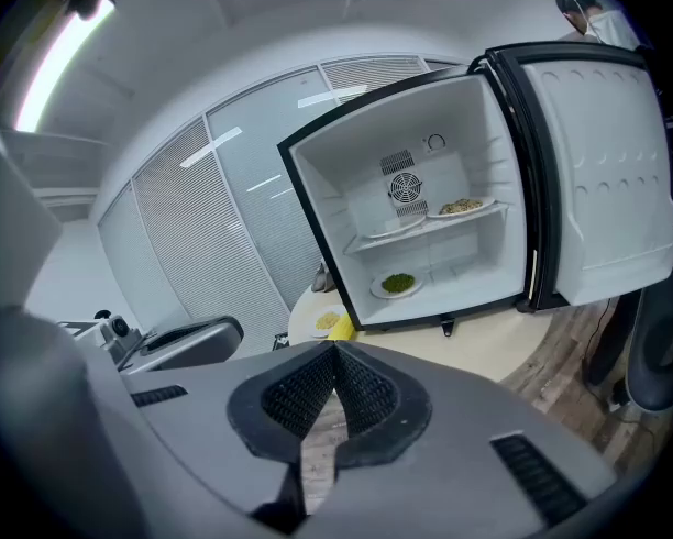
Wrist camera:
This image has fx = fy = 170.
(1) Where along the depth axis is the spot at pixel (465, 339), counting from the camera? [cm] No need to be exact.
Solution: 28 centimetres
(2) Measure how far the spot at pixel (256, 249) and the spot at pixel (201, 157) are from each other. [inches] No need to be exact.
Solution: 40 inches
